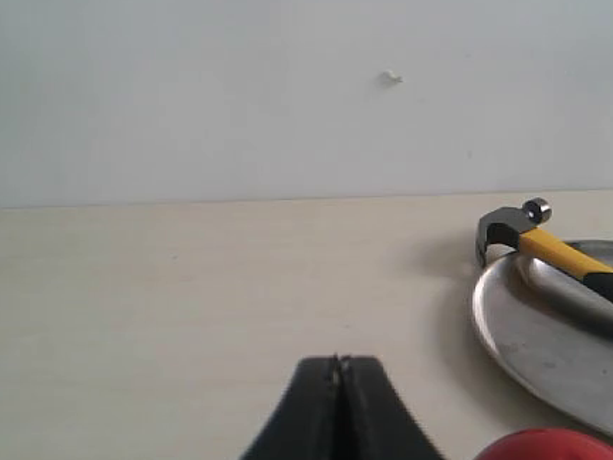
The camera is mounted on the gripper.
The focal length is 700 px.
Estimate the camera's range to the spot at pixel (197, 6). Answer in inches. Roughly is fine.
That's 23 inches.
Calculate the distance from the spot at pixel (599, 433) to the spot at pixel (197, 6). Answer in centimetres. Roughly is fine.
Somewhere around 44 centimetres.
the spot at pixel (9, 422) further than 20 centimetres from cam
yes
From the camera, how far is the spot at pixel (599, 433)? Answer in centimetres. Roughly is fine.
41 centimetres from the camera.
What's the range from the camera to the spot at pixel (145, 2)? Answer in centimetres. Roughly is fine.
58 centimetres.
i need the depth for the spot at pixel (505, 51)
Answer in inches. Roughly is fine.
Estimated at 25 inches.
